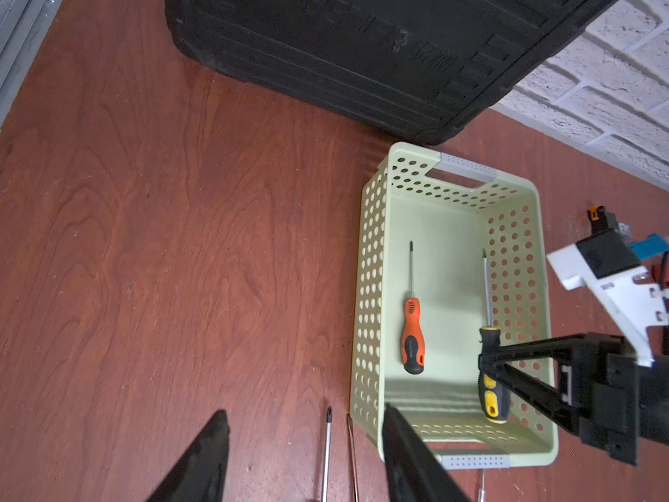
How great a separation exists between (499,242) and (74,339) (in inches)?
20.11

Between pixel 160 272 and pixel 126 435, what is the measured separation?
14.6 cm

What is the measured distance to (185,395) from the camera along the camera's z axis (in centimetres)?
27.0

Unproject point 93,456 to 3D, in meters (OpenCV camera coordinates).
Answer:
(-0.221, 0.176, 0.236)

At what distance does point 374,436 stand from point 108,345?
0.267 metres

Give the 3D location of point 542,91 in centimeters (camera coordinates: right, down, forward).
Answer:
(35.4, -25.7, 52.1)

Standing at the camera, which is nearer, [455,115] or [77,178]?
[77,178]

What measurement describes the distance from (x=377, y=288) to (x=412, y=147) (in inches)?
5.98

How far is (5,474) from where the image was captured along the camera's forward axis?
8.39 inches

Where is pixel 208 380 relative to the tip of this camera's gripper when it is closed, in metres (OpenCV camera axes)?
(-0.123, 0.075, 0.186)

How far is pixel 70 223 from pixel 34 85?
0.153m

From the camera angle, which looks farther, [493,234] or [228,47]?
[493,234]

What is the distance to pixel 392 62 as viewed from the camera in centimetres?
30.7

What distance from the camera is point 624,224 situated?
0.536 metres

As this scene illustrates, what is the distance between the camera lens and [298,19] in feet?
0.900

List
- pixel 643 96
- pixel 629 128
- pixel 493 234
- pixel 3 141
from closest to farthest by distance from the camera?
1. pixel 3 141
2. pixel 493 234
3. pixel 643 96
4. pixel 629 128

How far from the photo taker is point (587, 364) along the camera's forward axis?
230 mm

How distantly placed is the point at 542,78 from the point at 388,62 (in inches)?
13.98

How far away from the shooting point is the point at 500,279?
39.9cm

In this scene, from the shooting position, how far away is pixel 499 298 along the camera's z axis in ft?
1.298

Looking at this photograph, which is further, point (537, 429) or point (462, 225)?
point (462, 225)

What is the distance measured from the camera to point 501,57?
0.939 ft

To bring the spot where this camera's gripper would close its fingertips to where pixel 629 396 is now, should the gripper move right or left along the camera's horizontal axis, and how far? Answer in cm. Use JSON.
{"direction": "right", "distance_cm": 20.4}

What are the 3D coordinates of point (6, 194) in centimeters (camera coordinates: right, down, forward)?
(-32.6, -5.3, 25.0)

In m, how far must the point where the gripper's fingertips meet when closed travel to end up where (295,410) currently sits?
0.240

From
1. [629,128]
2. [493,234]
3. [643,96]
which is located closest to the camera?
[493,234]

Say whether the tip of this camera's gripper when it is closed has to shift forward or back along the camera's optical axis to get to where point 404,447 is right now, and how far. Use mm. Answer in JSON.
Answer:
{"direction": "back", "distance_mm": 19}
